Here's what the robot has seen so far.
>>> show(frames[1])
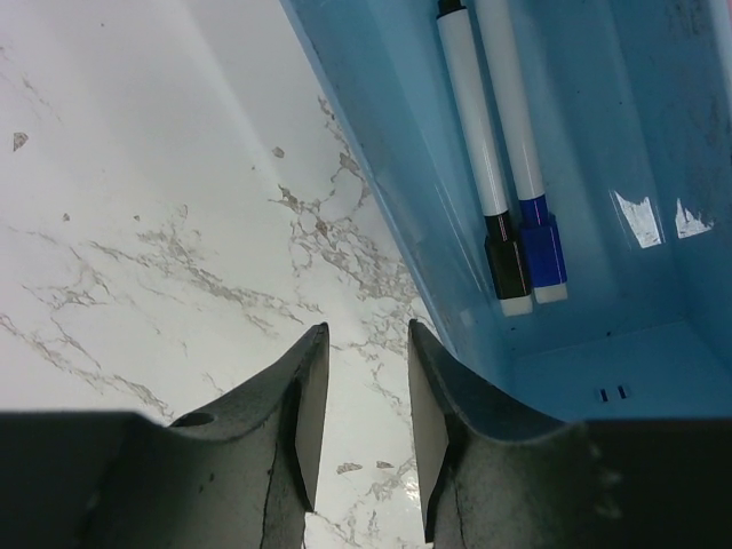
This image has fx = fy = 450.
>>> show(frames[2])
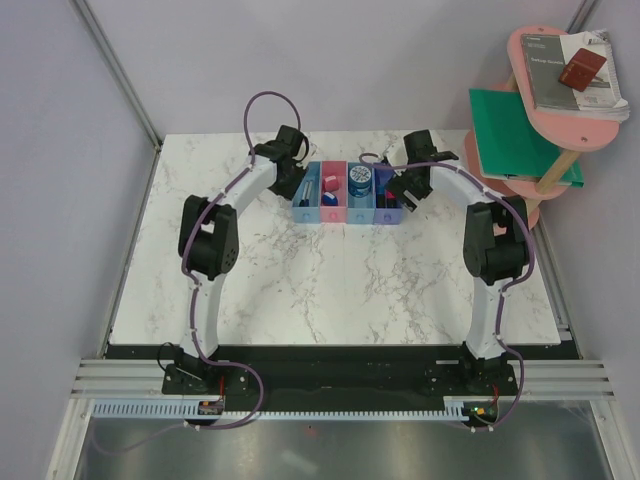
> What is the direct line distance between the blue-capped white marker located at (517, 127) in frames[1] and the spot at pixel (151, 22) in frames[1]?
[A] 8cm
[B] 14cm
[B]
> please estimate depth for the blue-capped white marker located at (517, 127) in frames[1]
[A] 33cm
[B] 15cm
[B]
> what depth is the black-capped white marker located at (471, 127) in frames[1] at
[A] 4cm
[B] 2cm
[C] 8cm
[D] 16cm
[D]
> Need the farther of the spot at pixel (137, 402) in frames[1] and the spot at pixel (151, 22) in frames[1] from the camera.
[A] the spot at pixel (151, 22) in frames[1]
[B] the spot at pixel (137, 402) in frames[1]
[B]
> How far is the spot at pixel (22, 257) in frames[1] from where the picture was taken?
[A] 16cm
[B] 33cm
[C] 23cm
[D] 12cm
[C]
